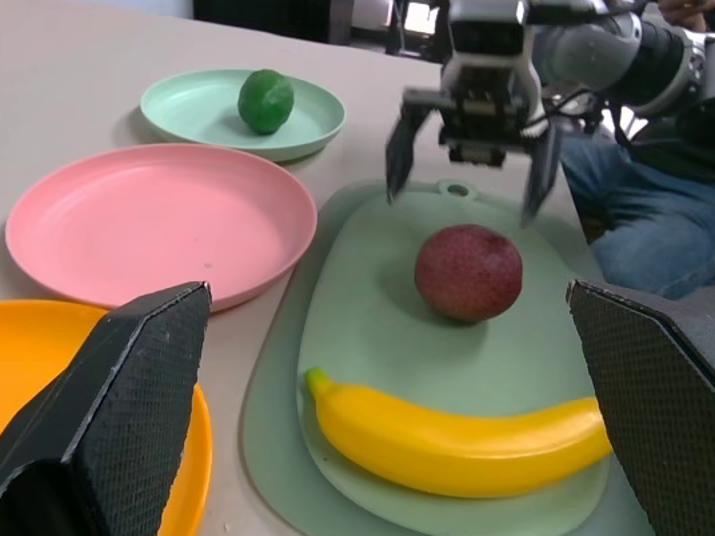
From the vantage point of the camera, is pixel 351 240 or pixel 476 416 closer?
pixel 476 416

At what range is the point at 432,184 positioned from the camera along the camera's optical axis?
1.505 ft

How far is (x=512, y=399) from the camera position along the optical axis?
0.914 feet

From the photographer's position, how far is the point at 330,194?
429mm

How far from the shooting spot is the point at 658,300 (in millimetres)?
82

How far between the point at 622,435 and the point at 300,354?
0.699ft

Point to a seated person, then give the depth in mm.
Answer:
(663, 212), 884 mm

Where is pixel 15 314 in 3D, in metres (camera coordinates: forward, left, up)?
(0.267, 0.180, -0.024)

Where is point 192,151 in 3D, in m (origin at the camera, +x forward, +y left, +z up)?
(0.427, 0.136, 0.097)

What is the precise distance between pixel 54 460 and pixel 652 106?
18.23 inches

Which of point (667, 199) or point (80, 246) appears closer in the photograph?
point (80, 246)

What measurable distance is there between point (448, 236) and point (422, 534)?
0.16 metres

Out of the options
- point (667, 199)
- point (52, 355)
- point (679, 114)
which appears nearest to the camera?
point (52, 355)

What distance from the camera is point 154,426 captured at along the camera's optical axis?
74 millimetres

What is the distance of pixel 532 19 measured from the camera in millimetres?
285

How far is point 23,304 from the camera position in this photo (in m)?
0.27

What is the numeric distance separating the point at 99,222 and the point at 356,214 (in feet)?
0.60

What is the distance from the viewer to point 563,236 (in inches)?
16.51
